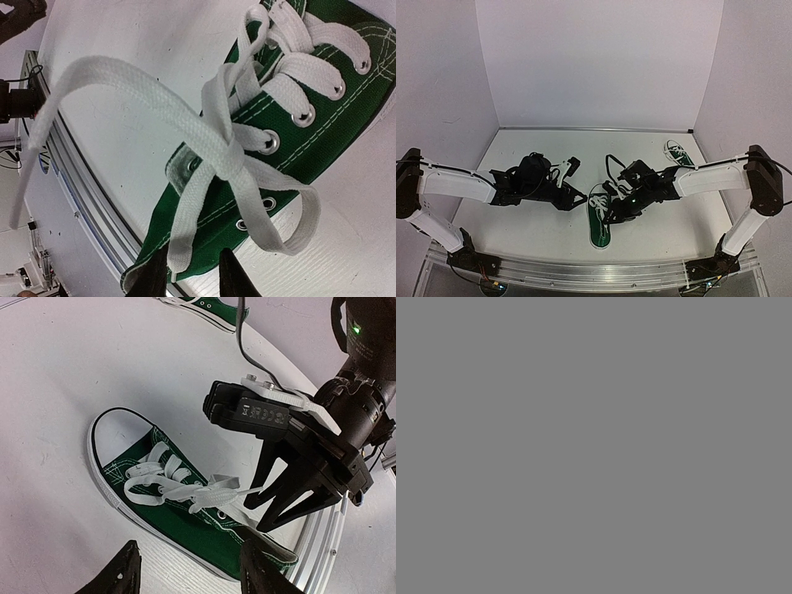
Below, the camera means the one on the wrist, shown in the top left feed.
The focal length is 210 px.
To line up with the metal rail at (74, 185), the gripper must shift left.
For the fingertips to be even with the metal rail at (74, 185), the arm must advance 6.5 in.
